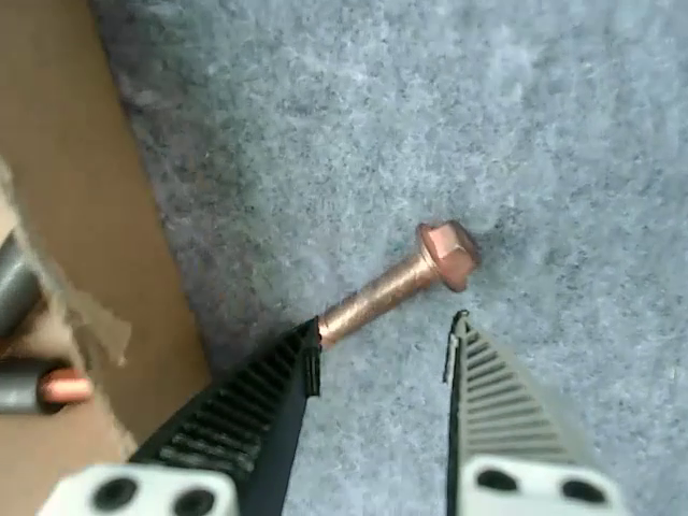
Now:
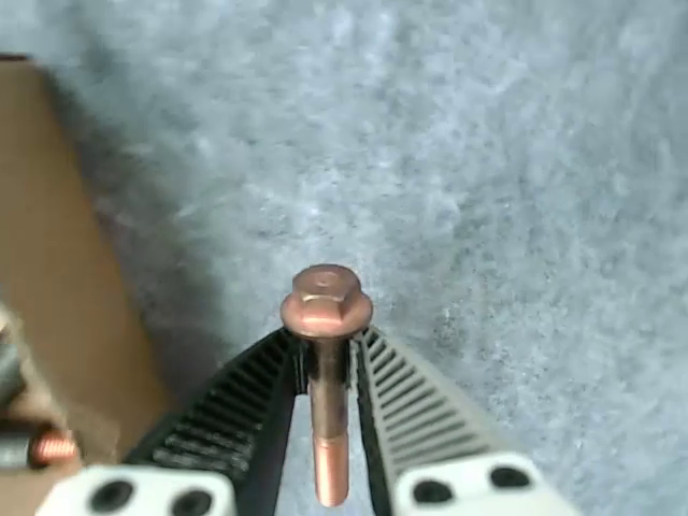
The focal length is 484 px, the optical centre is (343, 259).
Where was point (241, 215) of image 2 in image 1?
[277, 88]
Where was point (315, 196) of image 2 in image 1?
[362, 58]
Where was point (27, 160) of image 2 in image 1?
out of view
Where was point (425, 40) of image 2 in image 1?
out of view
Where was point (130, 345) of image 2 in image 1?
[154, 240]
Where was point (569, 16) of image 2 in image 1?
out of view
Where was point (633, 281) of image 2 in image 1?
out of view
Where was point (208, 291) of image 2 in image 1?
[239, 187]
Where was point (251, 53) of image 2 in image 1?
out of view
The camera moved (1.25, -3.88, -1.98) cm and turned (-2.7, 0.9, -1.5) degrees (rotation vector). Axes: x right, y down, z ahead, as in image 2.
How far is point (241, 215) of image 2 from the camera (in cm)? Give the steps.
Same point in image 1: (277, 88)
Lens distortion: small
Corrected for the turn = (277, 88) rotated by (2.7, -0.9, 1.5) degrees = (273, 60)
Parallax in y = 60 - 215 = -155 px
Pixels from centre = 60 - 259 = -199 px
Depth = (focal length * move down - pixels from centre * move ahead) / parallax = (484 * (-3.88) - (-199) * (-1.98)) / (-155) = (-1877.92 - 394.02) / (-155) = -2271.94 / (-155) = 14.7 cm
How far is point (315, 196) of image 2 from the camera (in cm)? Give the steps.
Same point in image 1: (362, 58)
Lens distortion: small
Corrected for the turn = (362, 58) rotated by (2.7, -0.9, 1.5) degrees = (360, 31)
Parallax in y = 31 - 196 = -165 px
Pixels from centre = 31 - 259 = -228 px
Depth = (focal length * move down - pixels from centre * move ahead) / parallax = (484 * (-3.88) - (-228) * (-1.98)) / (-165) = (-1877.92 - 451.44) / (-165) = -2329.36 / (-165) = 14.1 cm
